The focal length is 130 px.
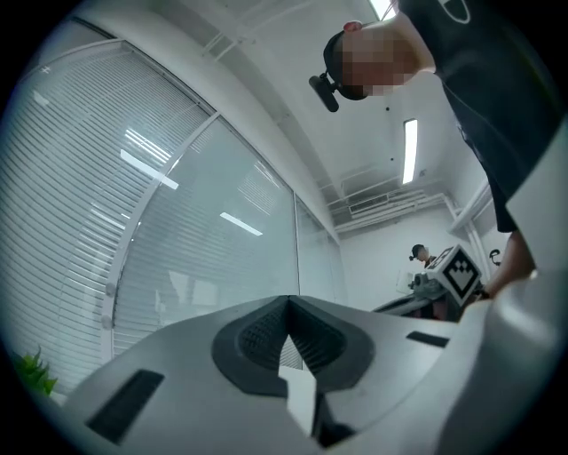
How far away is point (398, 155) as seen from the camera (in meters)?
2.024

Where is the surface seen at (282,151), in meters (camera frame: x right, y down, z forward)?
(-0.023, -1.048, 1.705)

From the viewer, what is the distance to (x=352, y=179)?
8.749ft

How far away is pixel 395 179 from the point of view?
8.123ft

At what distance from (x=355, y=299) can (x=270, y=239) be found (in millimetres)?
2687

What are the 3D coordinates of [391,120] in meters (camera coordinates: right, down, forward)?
(1.779, -1.772, 1.497)

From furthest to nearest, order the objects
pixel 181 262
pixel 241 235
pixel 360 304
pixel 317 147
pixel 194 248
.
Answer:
pixel 360 304, pixel 317 147, pixel 241 235, pixel 194 248, pixel 181 262

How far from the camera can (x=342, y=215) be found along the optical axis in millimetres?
3367

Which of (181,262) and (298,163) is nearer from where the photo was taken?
(181,262)

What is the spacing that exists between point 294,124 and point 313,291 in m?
2.412

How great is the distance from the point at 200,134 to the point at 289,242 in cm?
102.9

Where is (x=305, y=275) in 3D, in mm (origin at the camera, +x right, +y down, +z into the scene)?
(202, 452, 1217)

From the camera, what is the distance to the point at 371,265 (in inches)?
104.88

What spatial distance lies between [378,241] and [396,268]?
757mm

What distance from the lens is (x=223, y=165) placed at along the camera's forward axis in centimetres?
74.9

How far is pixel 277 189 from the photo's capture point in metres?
1.262

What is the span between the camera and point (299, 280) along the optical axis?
1089mm

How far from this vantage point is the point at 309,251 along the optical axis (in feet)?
4.766

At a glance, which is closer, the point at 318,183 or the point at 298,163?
the point at 298,163

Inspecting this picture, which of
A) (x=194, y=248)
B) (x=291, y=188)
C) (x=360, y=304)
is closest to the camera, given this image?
(x=194, y=248)

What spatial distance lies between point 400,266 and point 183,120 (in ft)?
12.781

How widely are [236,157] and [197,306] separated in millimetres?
934

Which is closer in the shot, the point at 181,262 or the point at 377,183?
the point at 181,262
